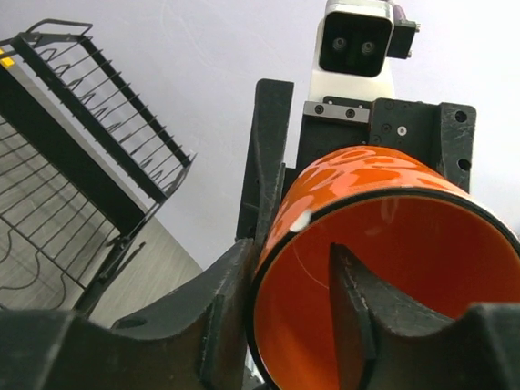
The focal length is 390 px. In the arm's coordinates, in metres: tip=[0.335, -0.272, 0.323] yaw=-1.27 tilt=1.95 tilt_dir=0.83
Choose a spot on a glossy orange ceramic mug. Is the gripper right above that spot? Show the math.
Glossy orange ceramic mug: at (448, 234)
Going straight down, the gripper lands: below the image
Error right in the image ≈ 0.036 m
Error up in the image ≈ 0.004 m
Image right, in the arm's axes = (cos(yaw), sin(yaw)) = (cos(-1.27), sin(-1.27)) = (0.296, -0.955)
Image up, in the arm's axes = (-sin(yaw), cos(yaw)) = (0.955, 0.296)
Move = error right × image right + error up × image up = 0.036 × (0.296, -0.955) + 0.004 × (0.955, 0.296) = (0.014, -0.033) m
New position = tip + move = (0.335, -0.272) + (0.014, -0.033) = (0.349, -0.305) m
Distance to move = √(0.014² + (-0.033)²) = 0.036 m
Lined up (within 0.02 m)? 0.036 ≥ 0.02, so no
